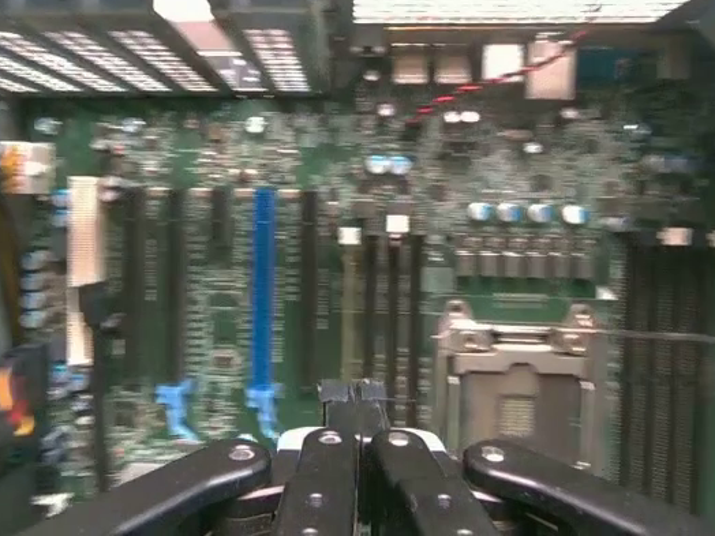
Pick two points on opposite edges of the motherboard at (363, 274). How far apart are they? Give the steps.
Actual size: about 31.2 cm
Endpoints: (24, 270), (711, 279)
Size in the image = sqrt((711 - 24)^2 + (279 - 270)^2) = 687 px
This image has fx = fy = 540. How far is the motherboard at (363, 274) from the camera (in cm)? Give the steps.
Distance from the camera = focal length * actual size / size in the image = 540 * 31.2 / 687 = 24.5 cm
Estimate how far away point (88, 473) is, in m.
0.258
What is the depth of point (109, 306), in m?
0.243
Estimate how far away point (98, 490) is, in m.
0.252
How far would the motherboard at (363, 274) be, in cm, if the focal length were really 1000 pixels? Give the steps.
Distance from the camera = focal length * actual size / size in the image = 1000 * 31.2 / 687 = 45.4 cm
